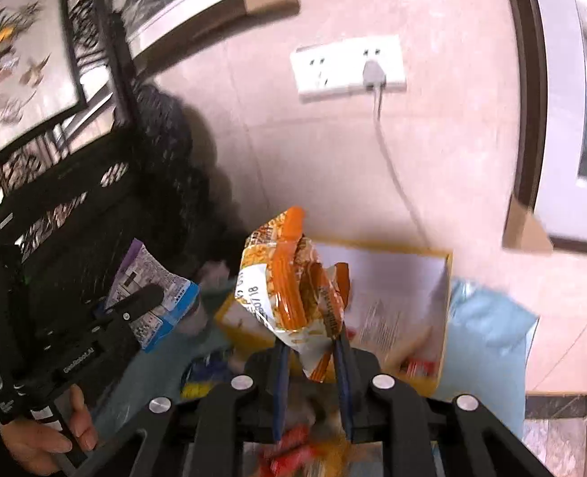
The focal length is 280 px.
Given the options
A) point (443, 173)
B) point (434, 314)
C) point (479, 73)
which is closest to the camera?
point (479, 73)

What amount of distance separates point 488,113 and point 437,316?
0.346m

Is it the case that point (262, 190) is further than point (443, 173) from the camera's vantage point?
Yes

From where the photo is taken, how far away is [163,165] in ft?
1.795

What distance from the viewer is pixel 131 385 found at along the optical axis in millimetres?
428

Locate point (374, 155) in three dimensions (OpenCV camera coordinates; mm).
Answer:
(131, -137, 426)

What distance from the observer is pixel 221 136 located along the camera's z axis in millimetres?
544

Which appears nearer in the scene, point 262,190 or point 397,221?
point 397,221

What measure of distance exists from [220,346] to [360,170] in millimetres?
416

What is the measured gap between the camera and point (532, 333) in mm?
330

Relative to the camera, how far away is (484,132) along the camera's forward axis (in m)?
0.314

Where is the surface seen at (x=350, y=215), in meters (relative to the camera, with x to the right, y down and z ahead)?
(0.108, -0.044, 0.518)

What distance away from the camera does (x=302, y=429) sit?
28.8 cm

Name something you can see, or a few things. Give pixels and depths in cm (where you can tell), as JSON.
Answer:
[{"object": "pale blue cloth", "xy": [483, 326], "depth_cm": 37.4}, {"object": "black slotted crate", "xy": [47, 218]}, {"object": "orange-and-white crinkled packet", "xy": [290, 290]}]

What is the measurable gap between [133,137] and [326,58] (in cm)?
41.6

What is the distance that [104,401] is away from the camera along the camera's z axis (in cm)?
39.3

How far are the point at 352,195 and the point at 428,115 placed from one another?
20.1 centimetres

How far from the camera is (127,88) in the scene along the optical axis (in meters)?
0.441
